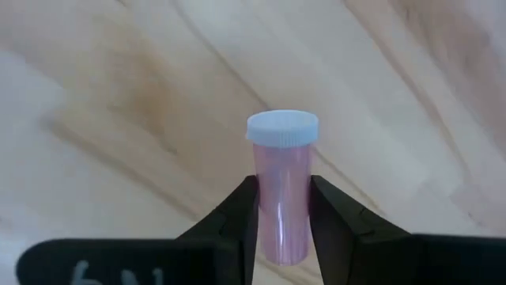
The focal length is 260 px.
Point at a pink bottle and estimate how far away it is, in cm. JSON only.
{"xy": [281, 134], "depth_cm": 9.5}
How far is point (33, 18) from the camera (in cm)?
10.3
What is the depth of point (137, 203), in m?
0.13
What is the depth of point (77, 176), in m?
0.12
